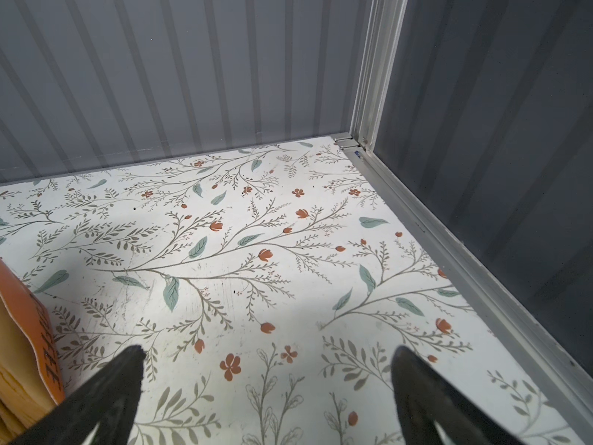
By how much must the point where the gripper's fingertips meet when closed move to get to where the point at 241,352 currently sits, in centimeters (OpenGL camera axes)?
(-3.3, -4.9, -10.3)

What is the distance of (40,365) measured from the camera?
14.3 centimetres

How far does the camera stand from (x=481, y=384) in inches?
7.60

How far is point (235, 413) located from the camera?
0.559 ft

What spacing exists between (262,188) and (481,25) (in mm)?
283

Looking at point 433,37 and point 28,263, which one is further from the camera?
point 433,37

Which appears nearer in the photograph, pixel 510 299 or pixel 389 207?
pixel 510 299

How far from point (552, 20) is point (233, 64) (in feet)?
1.14

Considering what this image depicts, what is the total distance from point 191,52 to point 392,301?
40.2 centimetres

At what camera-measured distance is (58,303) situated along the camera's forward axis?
21.5cm

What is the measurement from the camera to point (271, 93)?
41.8 cm

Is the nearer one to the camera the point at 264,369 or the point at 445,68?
the point at 264,369

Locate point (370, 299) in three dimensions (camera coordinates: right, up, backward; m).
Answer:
(0.065, -0.065, -0.236)

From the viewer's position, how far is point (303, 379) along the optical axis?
18.8cm

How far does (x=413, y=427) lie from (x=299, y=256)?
0.605ft

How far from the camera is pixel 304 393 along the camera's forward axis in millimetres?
182

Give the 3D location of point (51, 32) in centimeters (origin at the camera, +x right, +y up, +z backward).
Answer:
(-32.3, 23.5, -28.8)

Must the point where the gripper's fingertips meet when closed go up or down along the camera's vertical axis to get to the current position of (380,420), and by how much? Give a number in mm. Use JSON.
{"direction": "down", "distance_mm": 74}

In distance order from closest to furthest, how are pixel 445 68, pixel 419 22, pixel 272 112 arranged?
pixel 445 68 → pixel 419 22 → pixel 272 112

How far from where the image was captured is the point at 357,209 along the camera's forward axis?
0.32 metres

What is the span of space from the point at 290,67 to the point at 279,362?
0.40 m

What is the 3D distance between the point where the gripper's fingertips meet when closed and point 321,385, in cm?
11.4

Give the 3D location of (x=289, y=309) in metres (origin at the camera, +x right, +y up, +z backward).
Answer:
(-0.008, -0.072, -0.225)

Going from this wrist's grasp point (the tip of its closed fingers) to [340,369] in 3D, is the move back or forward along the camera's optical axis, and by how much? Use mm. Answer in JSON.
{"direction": "forward", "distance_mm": 100}

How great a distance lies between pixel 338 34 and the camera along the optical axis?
0.39 m

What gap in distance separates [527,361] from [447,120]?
9.59 inches

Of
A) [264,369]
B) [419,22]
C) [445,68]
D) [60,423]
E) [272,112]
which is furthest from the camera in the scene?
[272,112]
